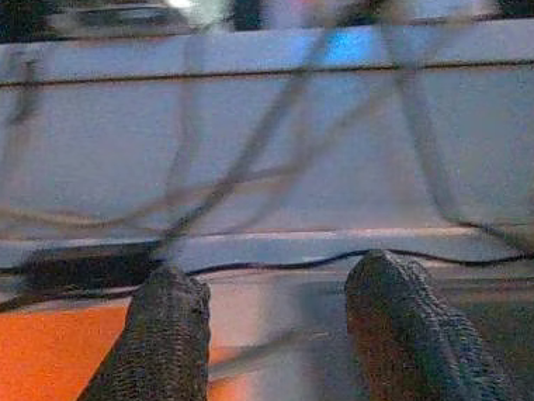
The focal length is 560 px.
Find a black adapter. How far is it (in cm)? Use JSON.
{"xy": [104, 265], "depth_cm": 52.4}
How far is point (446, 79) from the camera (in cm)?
51.3
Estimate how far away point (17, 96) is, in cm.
53.8
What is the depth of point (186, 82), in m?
0.526
